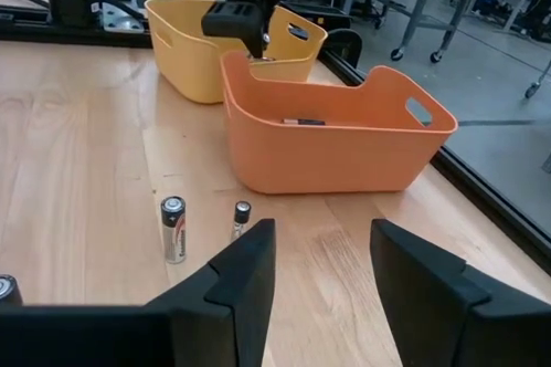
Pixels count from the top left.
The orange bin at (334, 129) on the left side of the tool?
No.
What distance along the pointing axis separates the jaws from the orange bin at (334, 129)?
16.1 cm.
